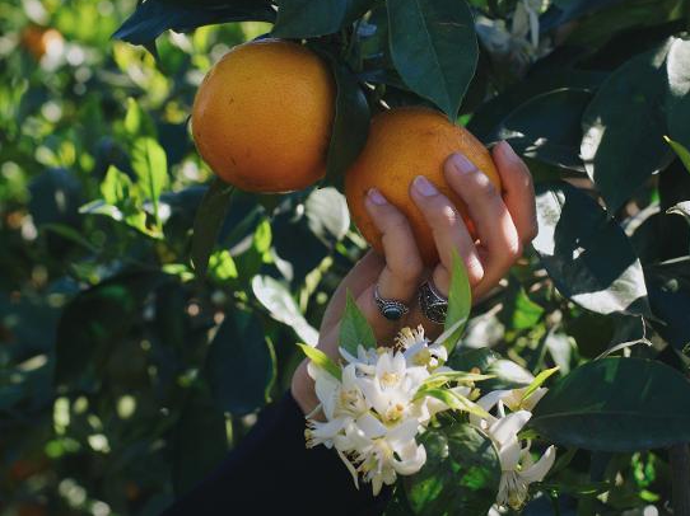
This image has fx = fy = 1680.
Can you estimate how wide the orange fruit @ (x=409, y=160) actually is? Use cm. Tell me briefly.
The true width of the orange fruit @ (x=409, y=160) is 8 centimeters.

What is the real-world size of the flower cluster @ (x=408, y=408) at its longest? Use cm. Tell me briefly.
Judging from the image, the flower cluster @ (x=408, y=408) is about 12 centimeters long.

